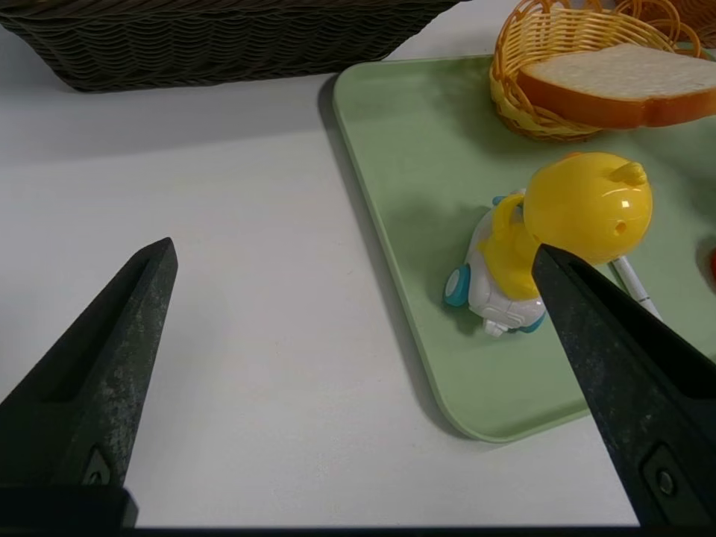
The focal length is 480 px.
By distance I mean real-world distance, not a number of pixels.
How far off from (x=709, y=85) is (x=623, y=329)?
11.72 inches

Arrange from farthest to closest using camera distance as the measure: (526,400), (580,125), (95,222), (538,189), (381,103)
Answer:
(381,103), (580,125), (526,400), (95,222), (538,189)

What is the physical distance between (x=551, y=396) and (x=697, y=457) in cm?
24.0

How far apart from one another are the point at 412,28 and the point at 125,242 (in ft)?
0.75

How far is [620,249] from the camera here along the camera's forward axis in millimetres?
224

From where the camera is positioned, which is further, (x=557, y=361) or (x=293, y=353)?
(x=557, y=361)

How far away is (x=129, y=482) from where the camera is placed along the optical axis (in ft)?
0.73

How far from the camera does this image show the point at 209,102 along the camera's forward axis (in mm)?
318

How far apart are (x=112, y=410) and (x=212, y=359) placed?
0.18 m

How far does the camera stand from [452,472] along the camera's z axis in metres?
0.27

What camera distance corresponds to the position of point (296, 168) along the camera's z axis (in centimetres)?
31.6

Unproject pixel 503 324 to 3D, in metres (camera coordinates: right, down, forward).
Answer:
(0.083, 0.032, 0.283)

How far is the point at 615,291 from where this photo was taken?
0.343ft

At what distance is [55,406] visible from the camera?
0.222 ft

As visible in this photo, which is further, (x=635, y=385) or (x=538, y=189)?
(x=538, y=189)

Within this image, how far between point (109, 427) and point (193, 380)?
180mm

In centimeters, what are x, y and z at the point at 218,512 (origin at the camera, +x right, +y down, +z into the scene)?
(-6.8, 11.9, 22.8)

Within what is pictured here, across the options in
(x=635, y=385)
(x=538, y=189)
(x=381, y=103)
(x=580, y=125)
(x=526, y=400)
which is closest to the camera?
(x=635, y=385)

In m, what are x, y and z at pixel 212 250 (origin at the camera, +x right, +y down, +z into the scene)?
(-0.087, -0.010, 0.278)

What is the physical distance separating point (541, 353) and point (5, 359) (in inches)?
11.92

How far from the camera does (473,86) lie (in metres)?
0.39

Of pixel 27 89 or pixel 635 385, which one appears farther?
pixel 27 89

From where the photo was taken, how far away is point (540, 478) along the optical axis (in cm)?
27.9
